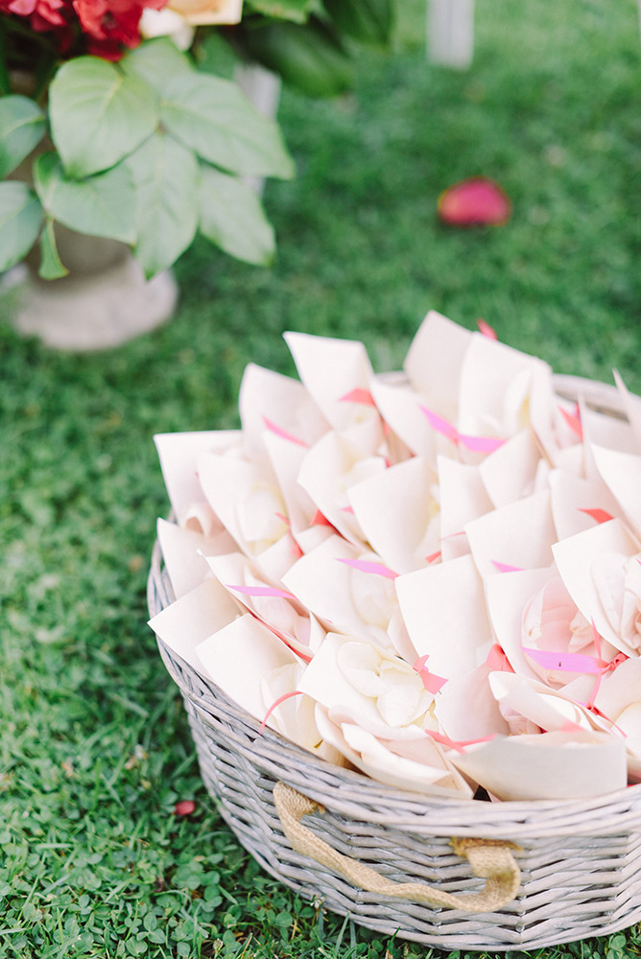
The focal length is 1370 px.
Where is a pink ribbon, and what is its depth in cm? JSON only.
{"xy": [461, 436], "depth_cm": 85.5}
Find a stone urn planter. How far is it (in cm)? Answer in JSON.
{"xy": [93, 296], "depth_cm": 113.4}
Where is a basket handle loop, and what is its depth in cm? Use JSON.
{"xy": [371, 880], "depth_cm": 73.2}
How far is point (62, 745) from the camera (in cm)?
86.7
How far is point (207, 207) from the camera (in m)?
0.94
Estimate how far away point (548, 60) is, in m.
1.51
